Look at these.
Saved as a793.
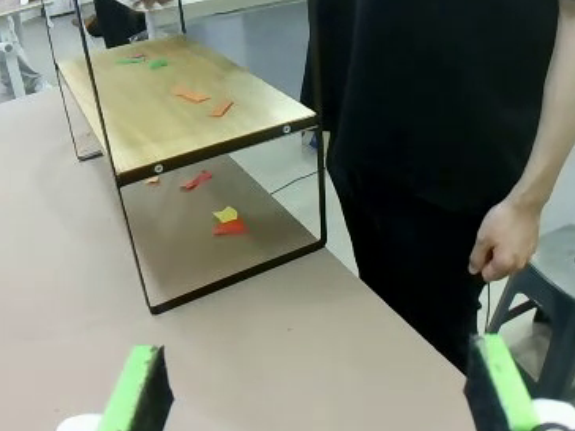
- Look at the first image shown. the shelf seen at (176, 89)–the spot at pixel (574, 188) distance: 1.999 meters
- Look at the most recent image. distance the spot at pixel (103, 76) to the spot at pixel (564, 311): 1.055 meters
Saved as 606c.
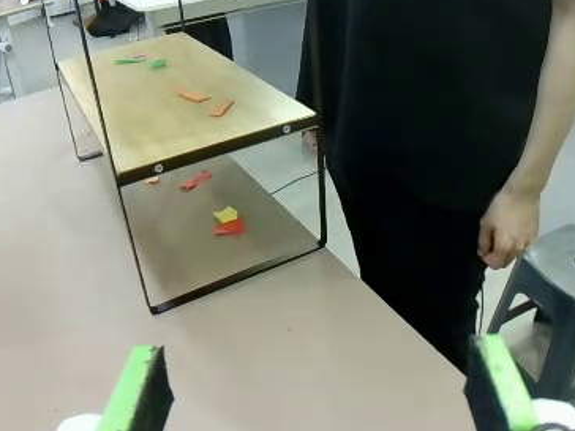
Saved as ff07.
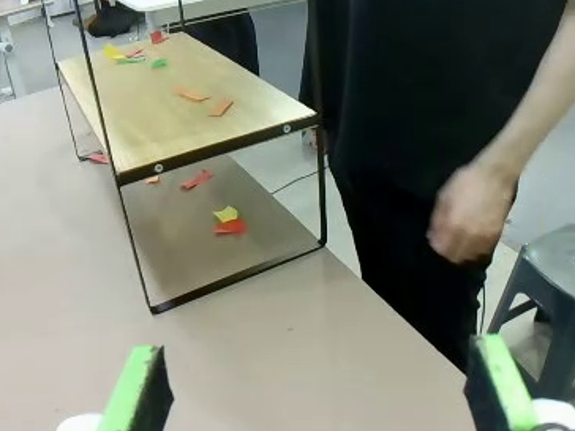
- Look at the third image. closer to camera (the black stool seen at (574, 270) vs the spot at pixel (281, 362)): the spot at pixel (281, 362)
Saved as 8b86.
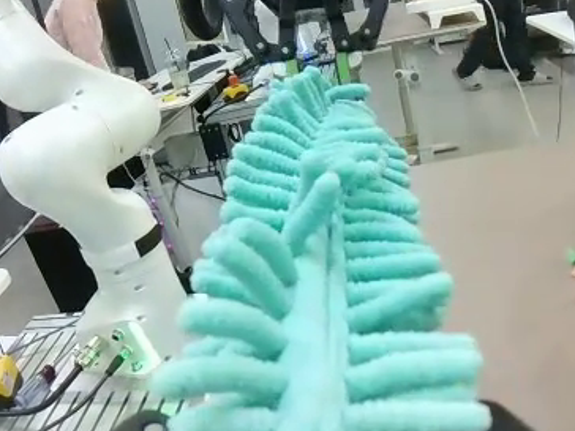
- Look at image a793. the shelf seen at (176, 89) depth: 0.632 meters
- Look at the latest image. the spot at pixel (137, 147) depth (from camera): 0.753 meters
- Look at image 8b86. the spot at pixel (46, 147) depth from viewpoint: 0.621 meters
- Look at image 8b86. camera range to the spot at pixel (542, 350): 0.468 meters
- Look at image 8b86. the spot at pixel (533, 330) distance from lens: 0.493 meters
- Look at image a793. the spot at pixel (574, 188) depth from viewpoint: 2.144 meters
